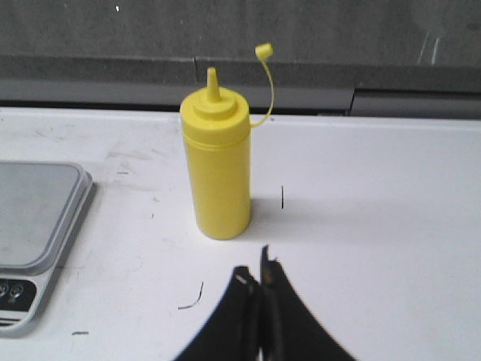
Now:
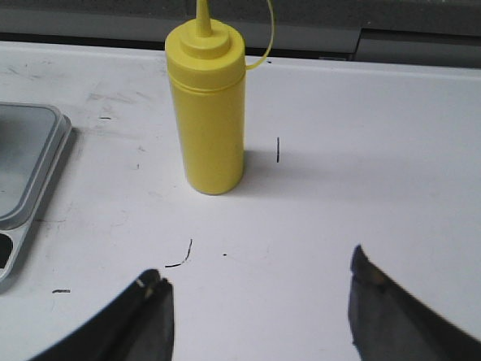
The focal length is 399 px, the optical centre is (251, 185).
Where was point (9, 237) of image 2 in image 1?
[33, 283]
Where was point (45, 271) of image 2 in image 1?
[66, 315]
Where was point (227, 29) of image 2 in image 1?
[234, 96]
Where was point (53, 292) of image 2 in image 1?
[72, 334]
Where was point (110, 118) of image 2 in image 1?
[127, 173]
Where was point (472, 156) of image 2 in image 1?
[464, 201]
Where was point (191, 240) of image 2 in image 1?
[202, 282]
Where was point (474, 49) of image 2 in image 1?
[459, 103]
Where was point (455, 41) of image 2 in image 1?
[440, 97]
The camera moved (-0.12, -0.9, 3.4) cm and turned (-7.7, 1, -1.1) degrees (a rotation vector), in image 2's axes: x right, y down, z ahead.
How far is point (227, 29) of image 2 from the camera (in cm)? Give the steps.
In image 1: (234, 96)
Lens distortion: small
Corrected for the turn = (234, 96) rotated by (7.7, -1, 1.1) degrees = (228, 37)
Disparity in y = 37 − 29 = 8 px, too small to triangulate
Depth ≈ 30.2 cm
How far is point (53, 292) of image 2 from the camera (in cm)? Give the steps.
In image 1: (72, 334)
Lens distortion: small
Corrected for the turn = (72, 334) rotated by (7.7, -1, 1.1) degrees = (69, 273)
Disparity in y = 273 − 292 = -19 px
Pixels from centre = 273 − 185 = 88 px
Depth = (focal length × move down − pixels from centre × move ahead) / disparity = (399 × (-0.9) − 88 × 3.4) / (-19) = (-359.1 − 299.2) / (-19) = -658.3 / (-19) = 34.6 cm
